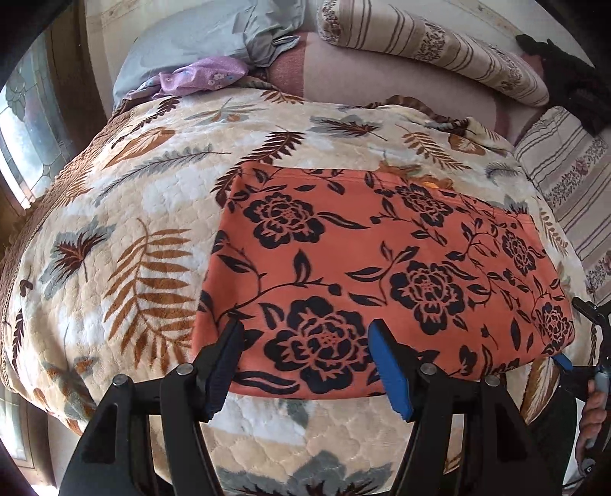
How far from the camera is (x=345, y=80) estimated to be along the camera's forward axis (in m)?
0.462

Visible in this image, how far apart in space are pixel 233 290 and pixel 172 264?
81 millimetres

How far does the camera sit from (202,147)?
0.329 meters

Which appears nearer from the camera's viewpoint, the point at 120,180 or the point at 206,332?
the point at 206,332

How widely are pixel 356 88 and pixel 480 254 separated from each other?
0.515 metres

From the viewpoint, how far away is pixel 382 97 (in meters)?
0.482

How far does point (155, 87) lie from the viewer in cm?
40.5

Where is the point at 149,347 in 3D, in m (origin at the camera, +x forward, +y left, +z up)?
(0.155, 0.130, -0.071)

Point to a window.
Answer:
(27, 126)

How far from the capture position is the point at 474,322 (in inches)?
6.50

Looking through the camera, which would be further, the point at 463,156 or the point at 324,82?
the point at 324,82

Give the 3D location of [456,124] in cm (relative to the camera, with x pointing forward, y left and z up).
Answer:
(44.1, -40.1, 36.3)

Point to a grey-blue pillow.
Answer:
(199, 42)

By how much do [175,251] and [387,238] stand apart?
211 mm

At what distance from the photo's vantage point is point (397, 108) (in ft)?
1.568

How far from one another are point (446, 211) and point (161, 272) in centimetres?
32.8

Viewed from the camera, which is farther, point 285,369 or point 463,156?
point 463,156

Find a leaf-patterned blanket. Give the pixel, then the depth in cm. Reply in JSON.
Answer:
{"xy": [134, 229], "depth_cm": 22.3}

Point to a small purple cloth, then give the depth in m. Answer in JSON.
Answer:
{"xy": [206, 76], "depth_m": 0.388}

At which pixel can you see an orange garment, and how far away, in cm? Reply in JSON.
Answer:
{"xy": [382, 267], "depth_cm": 19.6}

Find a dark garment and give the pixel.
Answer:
(573,73)

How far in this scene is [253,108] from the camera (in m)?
0.430

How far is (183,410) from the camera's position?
53 millimetres
